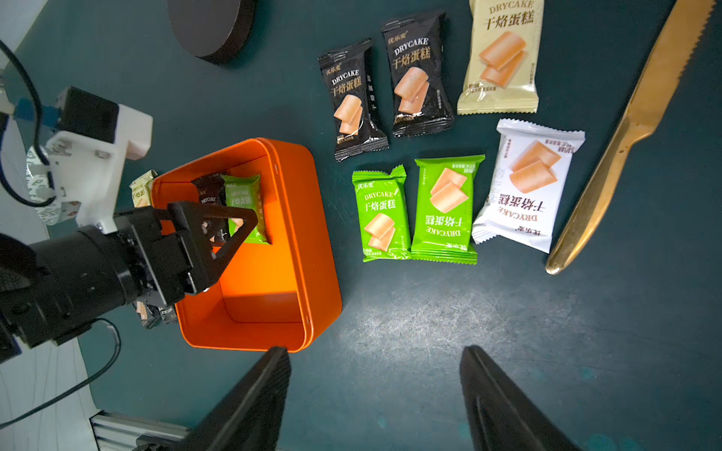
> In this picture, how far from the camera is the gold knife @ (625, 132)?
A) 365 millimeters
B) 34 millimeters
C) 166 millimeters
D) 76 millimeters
C) 166 millimeters
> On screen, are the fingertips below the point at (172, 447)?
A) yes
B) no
B) no
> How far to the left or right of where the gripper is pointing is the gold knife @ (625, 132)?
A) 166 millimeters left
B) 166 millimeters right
B) 166 millimeters right
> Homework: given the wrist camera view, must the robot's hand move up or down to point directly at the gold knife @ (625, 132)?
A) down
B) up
B) up
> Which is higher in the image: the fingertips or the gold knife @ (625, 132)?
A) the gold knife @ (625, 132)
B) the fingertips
A) the gold knife @ (625, 132)
